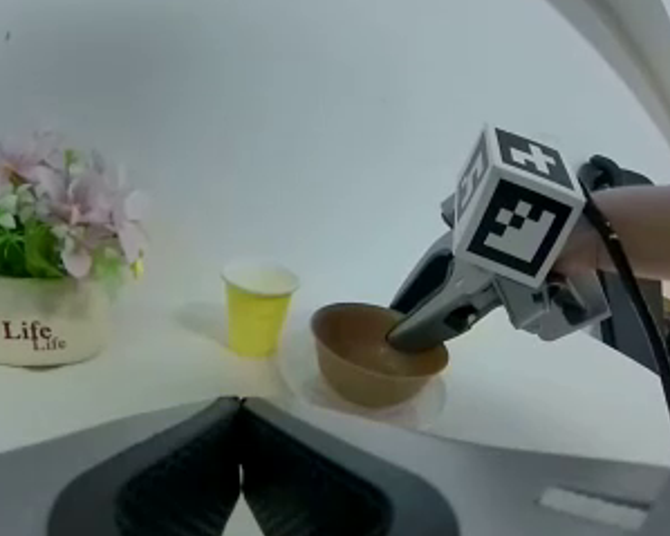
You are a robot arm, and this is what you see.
Does the photo show a brown bowl? Write 1 for yes and 0 for no. Answer: 1
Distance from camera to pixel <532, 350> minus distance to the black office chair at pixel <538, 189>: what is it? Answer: I can't answer that: there isn't a black office chair in the photo.
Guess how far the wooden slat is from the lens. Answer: I don't see a wooden slat.
In three-dimensional space, how far apart are pixel <59, 252> and the white saucer at pixel <440, 395>? Answer: The actual distance between pixel <59, 252> and the white saucer at pixel <440, 395> is close to 34.6 cm.
